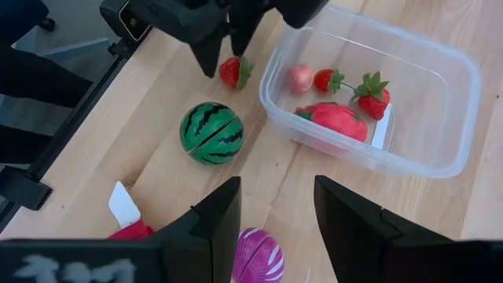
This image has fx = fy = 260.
A hand reaching in from which edge of the photo is more likely to knock the small white tag @ (x=122, y=207), left or right?
Answer:
Left.
Suppose the pink ball @ (x=301, y=71) is moved to where the small white tag @ (x=122, y=207) now sits. Which way does it go in the image, right or left?
Answer:
Left.
Two boxes are each made to snugly fit one item, the pink ball @ (x=301, y=71) or the striped watermelon ball @ (x=212, y=125). Which box is made for the striped watermelon ball @ (x=212, y=125), the bigger box or the smaller box?
Answer:
The bigger box.
